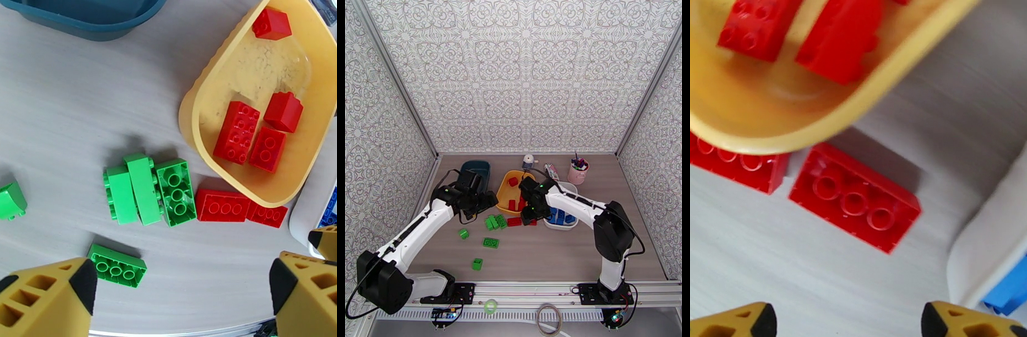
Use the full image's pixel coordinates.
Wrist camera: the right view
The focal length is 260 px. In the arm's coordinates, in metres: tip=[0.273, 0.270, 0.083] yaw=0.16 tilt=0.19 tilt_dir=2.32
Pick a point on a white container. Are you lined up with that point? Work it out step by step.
White container: pixel (1026, 202)
Spot straight below the gripper: (869, 232)
Offset right in the picture ≈ 0.075 m
Offset up in the picture ≈ 0.037 m
Picture right, in the arm's axes = (cos(yaw), sin(yaw)) = (cos(0.16), sin(0.16)) = (0.987, 0.159)
Picture up, in the arm's axes = (-sin(yaw), cos(yaw)) = (-0.159, 0.987)
Move = offset right × picture right + offset up × picture up = 0.075 × (0.987, 0.159) + 0.037 × (-0.159, 0.987) = (0.068, 0.048) m
Goal = tip + move = (0.273, 0.270) + (0.068, 0.048) = (0.341, 0.318) m
Length of the move = √(0.068² + 0.048²) = 0.083 m
Lined up (within 0.02 m)? 0.083 ≥ 0.02, so no
